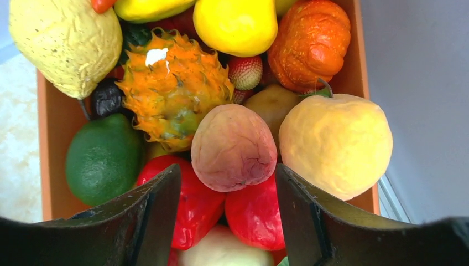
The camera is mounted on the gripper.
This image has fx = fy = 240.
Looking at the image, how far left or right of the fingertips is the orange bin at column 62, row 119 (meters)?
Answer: Left by 0.147 meters.
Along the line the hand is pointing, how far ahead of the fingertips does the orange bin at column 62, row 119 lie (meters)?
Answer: 0.065 meters.
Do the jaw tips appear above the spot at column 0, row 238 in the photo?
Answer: Yes.
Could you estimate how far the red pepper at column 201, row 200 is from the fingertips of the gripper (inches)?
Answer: 2.1 inches.
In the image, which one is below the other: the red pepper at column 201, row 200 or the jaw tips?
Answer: The red pepper at column 201, row 200.
